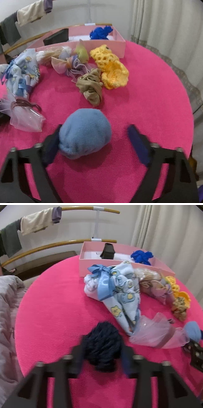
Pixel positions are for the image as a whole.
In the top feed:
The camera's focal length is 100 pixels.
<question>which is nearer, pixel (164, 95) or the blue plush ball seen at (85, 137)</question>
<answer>blue plush ball seen at (85, 137)</answer>
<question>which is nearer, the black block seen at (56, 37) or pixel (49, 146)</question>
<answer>pixel (49, 146)</answer>
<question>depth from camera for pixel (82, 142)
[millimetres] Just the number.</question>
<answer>77</answer>
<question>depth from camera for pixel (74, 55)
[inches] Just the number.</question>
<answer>5.5</answer>
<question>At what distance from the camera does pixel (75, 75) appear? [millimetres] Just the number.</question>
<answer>153</answer>
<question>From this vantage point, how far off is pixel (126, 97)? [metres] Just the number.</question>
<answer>0.147</answer>
